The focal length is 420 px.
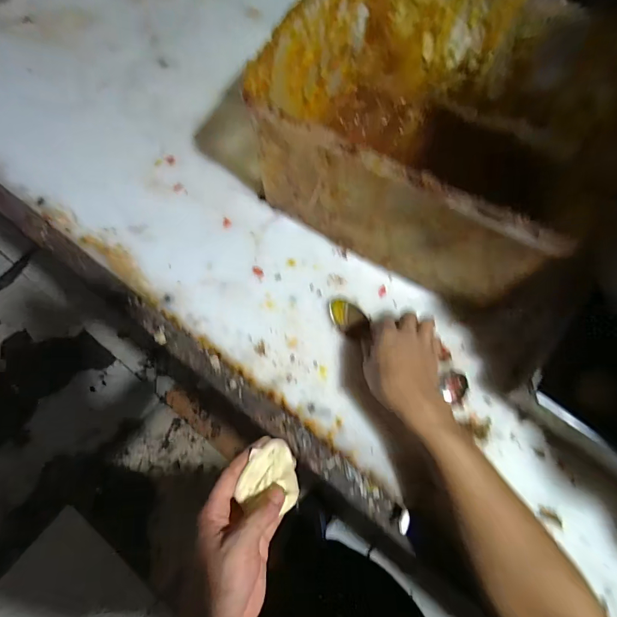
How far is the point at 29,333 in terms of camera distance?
5.072 ft

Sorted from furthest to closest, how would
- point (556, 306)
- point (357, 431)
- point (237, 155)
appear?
1. point (237, 155)
2. point (556, 306)
3. point (357, 431)

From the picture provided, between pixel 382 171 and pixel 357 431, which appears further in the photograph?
pixel 357 431

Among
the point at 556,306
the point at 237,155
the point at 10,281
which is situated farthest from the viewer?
the point at 10,281

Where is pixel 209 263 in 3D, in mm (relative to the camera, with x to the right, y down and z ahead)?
(-136, -60, 558)

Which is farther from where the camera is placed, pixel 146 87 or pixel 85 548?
pixel 85 548

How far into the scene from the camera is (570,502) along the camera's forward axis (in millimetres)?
461

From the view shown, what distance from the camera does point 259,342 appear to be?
0.51 meters

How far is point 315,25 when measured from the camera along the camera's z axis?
0.50m

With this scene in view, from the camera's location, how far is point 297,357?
50.9 centimetres

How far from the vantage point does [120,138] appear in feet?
2.07

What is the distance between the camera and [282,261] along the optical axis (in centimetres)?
55.8

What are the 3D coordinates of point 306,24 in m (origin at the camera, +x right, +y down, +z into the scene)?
(-0.004, -0.323, 0.484)

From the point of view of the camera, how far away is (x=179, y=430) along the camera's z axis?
1.38 m

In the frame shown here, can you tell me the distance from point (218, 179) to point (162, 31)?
0.34 metres

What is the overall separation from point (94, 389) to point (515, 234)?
4.830 feet

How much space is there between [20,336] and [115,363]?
17.00 inches

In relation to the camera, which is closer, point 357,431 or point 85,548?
point 357,431

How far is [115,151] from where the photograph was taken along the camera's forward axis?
62.1 centimetres

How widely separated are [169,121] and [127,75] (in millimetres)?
126

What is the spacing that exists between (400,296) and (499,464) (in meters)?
0.22

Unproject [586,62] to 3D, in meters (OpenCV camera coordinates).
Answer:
(0.310, -0.275, 0.494)

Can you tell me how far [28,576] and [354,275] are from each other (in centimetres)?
144.9
